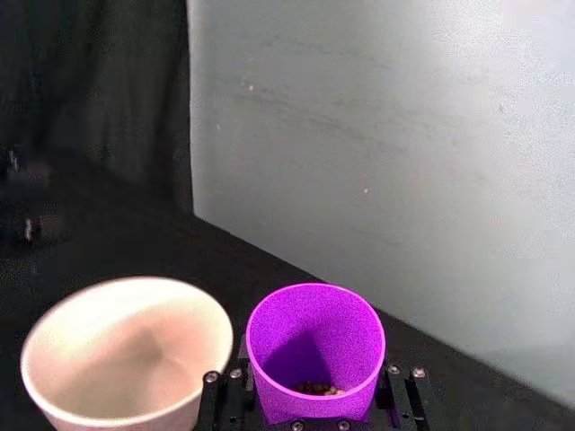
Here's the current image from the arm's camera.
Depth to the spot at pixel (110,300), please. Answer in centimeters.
28.5 centimeters
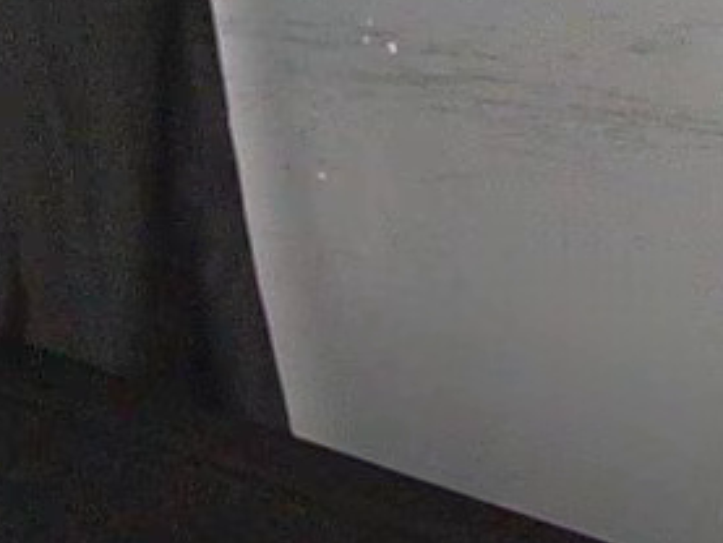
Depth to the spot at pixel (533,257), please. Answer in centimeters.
80.5 centimeters
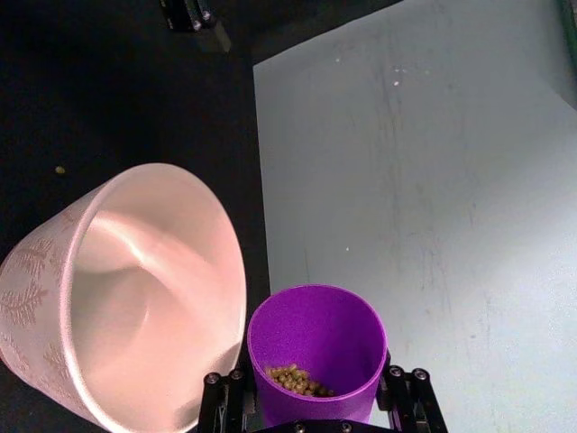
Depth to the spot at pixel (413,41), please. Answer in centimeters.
70.8 centimeters
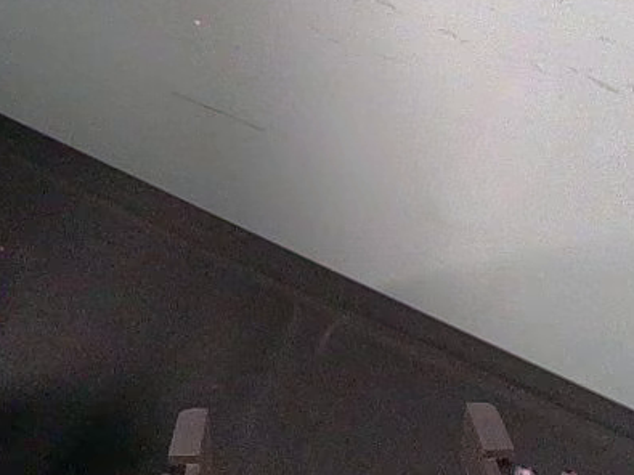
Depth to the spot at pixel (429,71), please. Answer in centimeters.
64.6 centimeters
